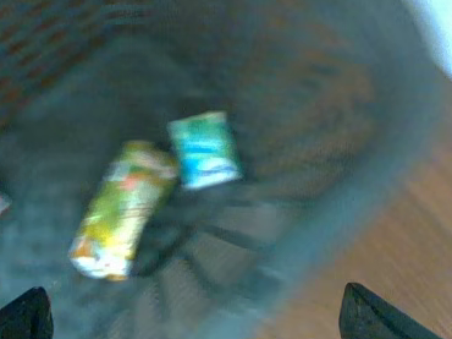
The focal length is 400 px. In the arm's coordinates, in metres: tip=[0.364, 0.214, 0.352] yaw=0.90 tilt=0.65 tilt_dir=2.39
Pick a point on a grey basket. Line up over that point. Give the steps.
Grey basket: pixel (4, 56)
Going straight down, the gripper lands at: (178, 258)
Error right in the image ~ -0.164 m
Error up in the image ~ 0.180 m
Image right, in the arm's axes = (cos(yaw), sin(yaw)) = (cos(0.90), sin(0.90)) = (0.622, 0.783)
Image up, in the arm's axes = (-sin(yaw), cos(yaw)) = (-0.783, 0.622)
Move = error right * image right + error up * image up = -0.164 * (0.622, 0.783) + 0.180 * (-0.783, 0.622) = (-0.243, -0.016) m
Target = tip + move = (0.364, 0.214) + (-0.243, -0.016) = (0.121, 0.198) m
Length of the move = sqrt((-0.243)**2 + (-0.016)**2) = 0.244 m
Lined up already (within 0.02 m)? 0.244 >= 0.02, so no
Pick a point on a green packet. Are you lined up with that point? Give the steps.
Green packet: pixel (139, 180)
Going straight down, the gripper lands at: (178, 258)
Error right in the image ~ -0.039 m
Error up in the image ~ 0.075 m
Image right, in the arm's axes = (cos(yaw), sin(yaw)) = (cos(0.90), sin(0.90)) = (0.622, 0.783)
Image up, in the arm's axes = (-sin(yaw), cos(yaw)) = (-0.783, 0.622)
Move = error right * image right + error up * image up = -0.039 * (0.622, 0.783) + 0.075 * (-0.783, 0.622) = (-0.083, 0.016) m
Target = tip + move = (0.364, 0.214) + (-0.083, 0.016) = (0.281, 0.230) m
Length of the move = sqrt((-0.083)**2 + 0.016**2) = 0.085 m
Lined up (within 0.02 m)? 0.085 >= 0.02, so no
